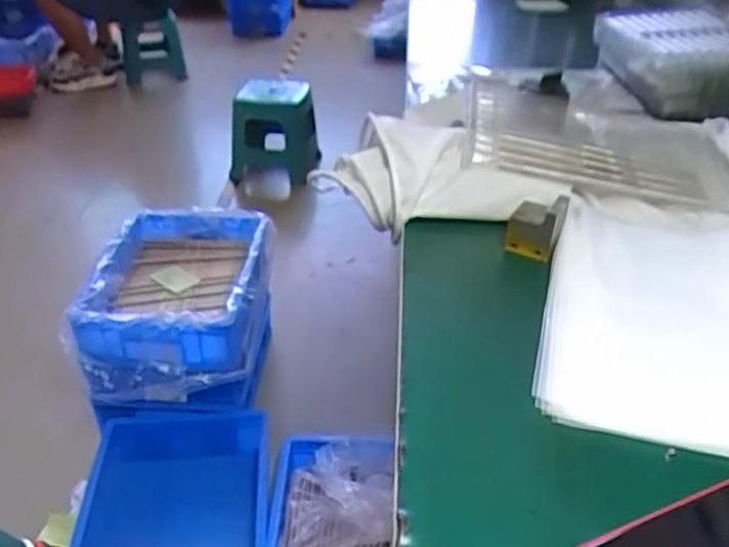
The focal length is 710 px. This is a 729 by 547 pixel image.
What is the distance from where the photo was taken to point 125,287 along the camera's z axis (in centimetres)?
132.1

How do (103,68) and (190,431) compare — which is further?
(103,68)

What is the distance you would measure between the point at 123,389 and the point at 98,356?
0.243ft

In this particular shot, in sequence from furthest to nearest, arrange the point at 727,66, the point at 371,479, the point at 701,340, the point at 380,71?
1. the point at 380,71
2. the point at 371,479
3. the point at 727,66
4. the point at 701,340

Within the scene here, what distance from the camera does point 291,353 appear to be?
1.788m

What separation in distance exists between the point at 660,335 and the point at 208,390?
2.874 ft

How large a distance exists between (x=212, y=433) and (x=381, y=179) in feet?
2.638

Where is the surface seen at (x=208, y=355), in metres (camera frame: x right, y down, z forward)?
(-0.267, 0.141, 1.219)

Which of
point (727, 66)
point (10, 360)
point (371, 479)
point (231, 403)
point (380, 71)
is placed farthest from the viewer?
point (380, 71)

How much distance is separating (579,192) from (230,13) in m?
1.820

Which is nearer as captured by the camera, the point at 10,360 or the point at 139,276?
the point at 139,276

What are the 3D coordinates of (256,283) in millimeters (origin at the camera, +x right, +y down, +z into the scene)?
(-192, 17, 1267)

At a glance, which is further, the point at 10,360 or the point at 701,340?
the point at 10,360

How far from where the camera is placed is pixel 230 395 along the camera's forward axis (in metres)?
1.282

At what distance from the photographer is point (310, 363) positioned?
174.6 centimetres

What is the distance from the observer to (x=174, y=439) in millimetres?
1321

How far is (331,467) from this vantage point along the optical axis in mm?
1198

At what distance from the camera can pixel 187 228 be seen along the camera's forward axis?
1.402 metres

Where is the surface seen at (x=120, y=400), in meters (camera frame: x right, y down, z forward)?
(-0.418, 0.216, 1.221)

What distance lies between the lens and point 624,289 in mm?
594

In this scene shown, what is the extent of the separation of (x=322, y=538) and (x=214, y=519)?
0.302 metres

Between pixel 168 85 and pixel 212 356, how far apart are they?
1.341 meters

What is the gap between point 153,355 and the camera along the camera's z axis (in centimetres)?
121.5
